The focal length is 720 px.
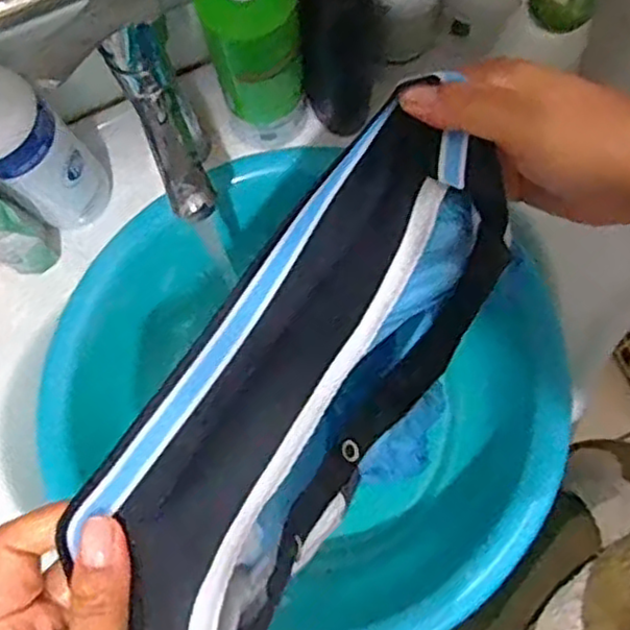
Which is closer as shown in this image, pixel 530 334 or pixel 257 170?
pixel 530 334

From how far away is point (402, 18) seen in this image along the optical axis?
19.88 inches

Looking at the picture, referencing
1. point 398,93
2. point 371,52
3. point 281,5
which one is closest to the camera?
point 398,93

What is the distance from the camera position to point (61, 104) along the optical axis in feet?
1.78

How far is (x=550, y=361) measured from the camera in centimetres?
48.2

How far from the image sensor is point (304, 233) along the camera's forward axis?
314 millimetres

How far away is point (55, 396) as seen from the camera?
0.53m

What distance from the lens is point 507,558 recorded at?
1.527 ft

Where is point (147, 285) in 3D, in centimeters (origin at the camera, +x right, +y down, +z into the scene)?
(-13.8, -2.5, 59.5)

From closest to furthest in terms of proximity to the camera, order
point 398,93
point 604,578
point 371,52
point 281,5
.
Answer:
point 398,93 < point 604,578 < point 281,5 < point 371,52

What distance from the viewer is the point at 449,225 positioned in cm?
31.9

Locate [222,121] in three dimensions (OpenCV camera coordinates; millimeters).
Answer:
(-79, -166, 606)

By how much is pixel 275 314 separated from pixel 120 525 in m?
0.10

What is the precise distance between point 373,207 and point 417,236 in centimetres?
2.3

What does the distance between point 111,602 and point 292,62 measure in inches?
14.24

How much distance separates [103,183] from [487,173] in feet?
1.20

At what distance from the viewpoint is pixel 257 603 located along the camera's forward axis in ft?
1.06

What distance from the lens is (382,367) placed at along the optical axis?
35.6 centimetres

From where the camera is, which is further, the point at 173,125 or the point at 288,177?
the point at 288,177

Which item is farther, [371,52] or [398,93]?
[371,52]

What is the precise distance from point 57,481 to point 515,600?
305 mm

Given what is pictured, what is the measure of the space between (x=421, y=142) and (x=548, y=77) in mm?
59

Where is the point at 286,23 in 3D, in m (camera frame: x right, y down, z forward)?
(-0.019, -0.192, 0.458)
